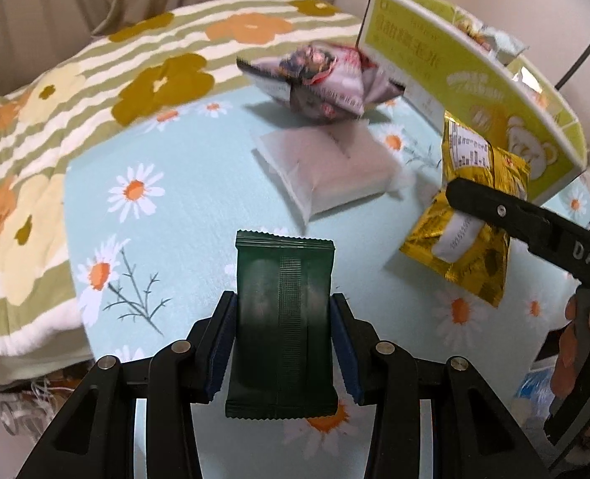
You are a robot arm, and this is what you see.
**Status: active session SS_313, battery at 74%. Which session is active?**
The active session is SS_313.

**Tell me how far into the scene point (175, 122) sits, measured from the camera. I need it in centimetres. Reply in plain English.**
Point (175, 122) sits 21.2 centimeters from the camera.

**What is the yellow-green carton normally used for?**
holding packaged goods

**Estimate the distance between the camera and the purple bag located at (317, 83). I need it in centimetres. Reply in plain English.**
Relative to the camera, the purple bag located at (317, 83) sits at a depth of 15.8 centimeters.

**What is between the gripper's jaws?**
a dark green sachet

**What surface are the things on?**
They are on a light blue surface printed with daisies.

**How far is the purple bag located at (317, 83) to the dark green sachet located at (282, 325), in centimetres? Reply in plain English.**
The direct distance between the purple bag located at (317, 83) and the dark green sachet located at (282, 325) works out to 15.8 centimeters.

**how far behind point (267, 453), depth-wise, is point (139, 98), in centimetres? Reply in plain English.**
Measured from the camera, point (139, 98) sits behind point (267, 453) by 32.9 centimeters.

